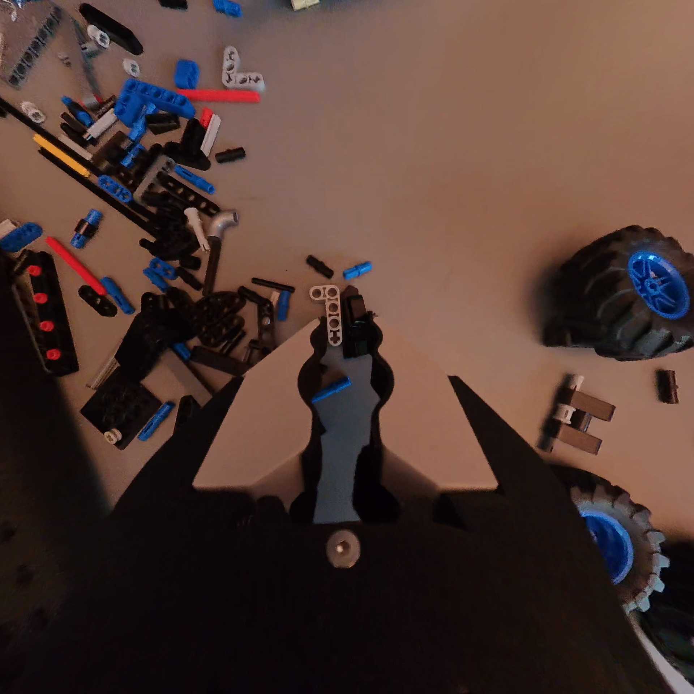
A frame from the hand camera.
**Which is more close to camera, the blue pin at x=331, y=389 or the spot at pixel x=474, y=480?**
spot at pixel x=474, y=480

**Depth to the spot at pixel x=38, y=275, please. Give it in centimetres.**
16.1

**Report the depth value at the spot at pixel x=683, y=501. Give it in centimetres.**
14.0

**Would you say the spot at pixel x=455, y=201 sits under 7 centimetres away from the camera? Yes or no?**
no

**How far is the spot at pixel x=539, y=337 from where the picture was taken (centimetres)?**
15.0

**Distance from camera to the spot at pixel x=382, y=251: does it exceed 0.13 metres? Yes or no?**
yes

